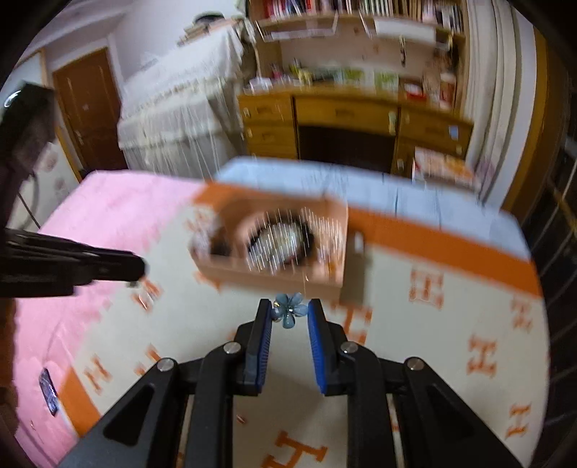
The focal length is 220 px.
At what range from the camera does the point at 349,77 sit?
3.533ft

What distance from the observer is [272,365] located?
7.54 inches

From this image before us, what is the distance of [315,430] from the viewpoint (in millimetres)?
144

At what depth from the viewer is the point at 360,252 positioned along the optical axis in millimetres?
271

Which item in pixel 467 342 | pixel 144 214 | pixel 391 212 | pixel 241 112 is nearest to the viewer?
pixel 467 342

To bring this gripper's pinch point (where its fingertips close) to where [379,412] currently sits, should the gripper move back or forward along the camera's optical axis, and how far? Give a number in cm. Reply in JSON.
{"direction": "back", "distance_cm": 8.3}

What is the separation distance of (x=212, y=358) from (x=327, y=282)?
14.6 centimetres

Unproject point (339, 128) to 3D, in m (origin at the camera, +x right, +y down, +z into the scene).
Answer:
(0.270, -0.648, 1.045)

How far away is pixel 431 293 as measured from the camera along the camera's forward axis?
218mm

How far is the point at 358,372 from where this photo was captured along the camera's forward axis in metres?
0.063

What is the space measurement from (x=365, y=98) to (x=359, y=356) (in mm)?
1010

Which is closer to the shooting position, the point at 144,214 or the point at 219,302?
the point at 219,302

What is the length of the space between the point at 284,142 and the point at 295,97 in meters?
0.268

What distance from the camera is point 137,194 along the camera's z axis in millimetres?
734

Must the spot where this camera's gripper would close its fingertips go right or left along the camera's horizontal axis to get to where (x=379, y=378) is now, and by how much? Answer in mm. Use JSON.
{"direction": "right", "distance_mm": 28}

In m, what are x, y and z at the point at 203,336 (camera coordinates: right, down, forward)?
(-0.095, 0.097, 0.218)

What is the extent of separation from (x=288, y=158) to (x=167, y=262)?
1.038 metres

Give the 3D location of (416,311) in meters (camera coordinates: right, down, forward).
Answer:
(0.141, 0.070, 0.208)

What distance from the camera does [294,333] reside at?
213 millimetres

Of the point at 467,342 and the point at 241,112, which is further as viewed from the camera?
the point at 241,112

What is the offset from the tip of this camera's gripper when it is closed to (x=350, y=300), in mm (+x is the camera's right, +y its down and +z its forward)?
(66, 21, 101)

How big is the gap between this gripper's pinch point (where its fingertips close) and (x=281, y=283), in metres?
0.096

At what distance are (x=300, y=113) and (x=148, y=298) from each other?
1.028 metres

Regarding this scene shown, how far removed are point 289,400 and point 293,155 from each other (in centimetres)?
117.6

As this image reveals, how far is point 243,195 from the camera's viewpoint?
0.314 meters

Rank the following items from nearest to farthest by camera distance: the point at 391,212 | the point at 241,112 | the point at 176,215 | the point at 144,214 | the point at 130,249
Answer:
1. the point at 391,212
2. the point at 176,215
3. the point at 130,249
4. the point at 144,214
5. the point at 241,112

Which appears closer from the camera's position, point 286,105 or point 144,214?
point 144,214
